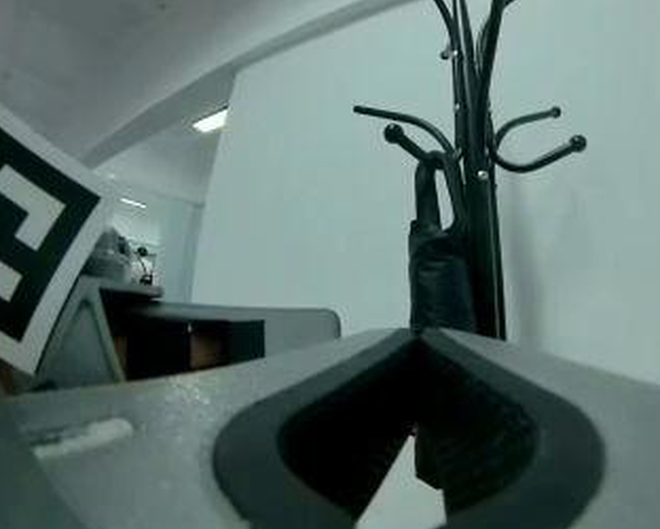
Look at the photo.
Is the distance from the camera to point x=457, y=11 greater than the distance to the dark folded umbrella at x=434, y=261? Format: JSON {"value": true}
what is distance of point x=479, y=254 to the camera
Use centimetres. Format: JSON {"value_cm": 33.0}
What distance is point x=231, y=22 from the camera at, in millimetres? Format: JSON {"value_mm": 1473}
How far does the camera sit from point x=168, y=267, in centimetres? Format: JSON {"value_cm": 490.4}
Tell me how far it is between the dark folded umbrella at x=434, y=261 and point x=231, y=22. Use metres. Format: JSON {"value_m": 1.869}
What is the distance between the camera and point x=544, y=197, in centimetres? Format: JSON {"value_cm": 56.5}
